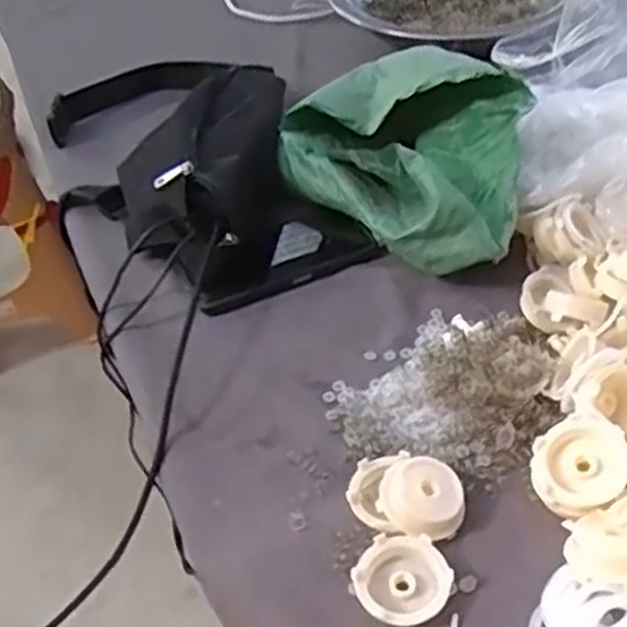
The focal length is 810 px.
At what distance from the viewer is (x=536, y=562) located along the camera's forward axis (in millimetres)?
468

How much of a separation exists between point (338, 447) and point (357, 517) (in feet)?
0.265

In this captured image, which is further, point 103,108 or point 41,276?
point 41,276

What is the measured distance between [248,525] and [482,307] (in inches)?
10.15

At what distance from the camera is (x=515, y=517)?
0.491 meters

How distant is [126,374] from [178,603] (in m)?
0.681

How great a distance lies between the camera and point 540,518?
48.7cm

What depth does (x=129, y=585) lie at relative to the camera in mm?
1262

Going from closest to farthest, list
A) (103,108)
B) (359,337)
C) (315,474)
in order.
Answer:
(315,474), (359,337), (103,108)

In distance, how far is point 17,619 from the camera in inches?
49.47

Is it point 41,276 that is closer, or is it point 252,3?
point 252,3

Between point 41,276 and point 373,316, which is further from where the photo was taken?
point 41,276

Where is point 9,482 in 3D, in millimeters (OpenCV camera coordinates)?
(-524, 292, 1407)

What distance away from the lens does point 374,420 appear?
0.565 metres

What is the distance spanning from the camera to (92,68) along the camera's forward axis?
51.04 inches

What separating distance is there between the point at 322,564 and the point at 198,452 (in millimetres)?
128

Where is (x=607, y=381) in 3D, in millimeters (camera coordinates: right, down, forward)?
(195, 45, 526)

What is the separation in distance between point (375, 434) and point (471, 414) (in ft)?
0.220

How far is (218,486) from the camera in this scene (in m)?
0.552

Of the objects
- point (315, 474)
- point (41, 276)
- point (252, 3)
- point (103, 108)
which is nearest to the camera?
point (315, 474)

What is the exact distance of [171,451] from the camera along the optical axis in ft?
1.886

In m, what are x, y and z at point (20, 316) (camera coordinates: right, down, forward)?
(-0.589, 0.007, 1.652)

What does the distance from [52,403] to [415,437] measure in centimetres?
134.7
